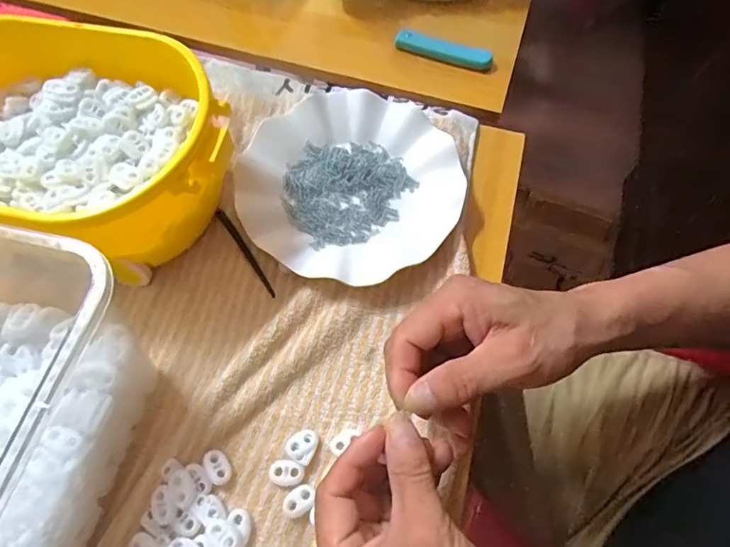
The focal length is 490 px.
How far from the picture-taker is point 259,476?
0.320m

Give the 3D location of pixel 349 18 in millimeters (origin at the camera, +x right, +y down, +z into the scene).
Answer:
(-17, -273, 523)

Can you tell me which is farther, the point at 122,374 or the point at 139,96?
the point at 139,96

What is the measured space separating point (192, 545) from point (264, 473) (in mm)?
56

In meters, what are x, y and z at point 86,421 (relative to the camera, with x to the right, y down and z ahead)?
(-0.149, 0.079, 0.261)

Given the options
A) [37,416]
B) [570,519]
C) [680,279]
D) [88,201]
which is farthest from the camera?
[570,519]

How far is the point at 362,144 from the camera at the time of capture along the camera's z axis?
0.435 metres

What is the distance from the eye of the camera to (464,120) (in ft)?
1.493

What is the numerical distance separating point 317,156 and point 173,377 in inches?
8.44

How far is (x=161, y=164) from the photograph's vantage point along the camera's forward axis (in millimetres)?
352

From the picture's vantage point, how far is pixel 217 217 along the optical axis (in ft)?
1.297

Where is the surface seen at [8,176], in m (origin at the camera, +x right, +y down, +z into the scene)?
(-0.256, -0.070, 0.350)

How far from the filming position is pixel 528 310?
26.6 centimetres

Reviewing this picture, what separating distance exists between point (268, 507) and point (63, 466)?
0.123 m

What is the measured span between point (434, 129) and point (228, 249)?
0.203 metres

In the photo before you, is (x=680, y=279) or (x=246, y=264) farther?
(x=246, y=264)

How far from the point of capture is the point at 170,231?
342 millimetres

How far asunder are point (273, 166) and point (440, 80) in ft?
0.647

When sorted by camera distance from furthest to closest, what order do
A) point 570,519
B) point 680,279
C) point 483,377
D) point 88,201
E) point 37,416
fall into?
point 570,519 > point 88,201 > point 680,279 > point 483,377 > point 37,416

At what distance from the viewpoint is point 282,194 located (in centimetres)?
40.8

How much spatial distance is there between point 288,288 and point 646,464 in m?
0.314

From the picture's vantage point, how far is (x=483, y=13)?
0.528 metres

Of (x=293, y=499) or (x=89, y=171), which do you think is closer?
(x=293, y=499)
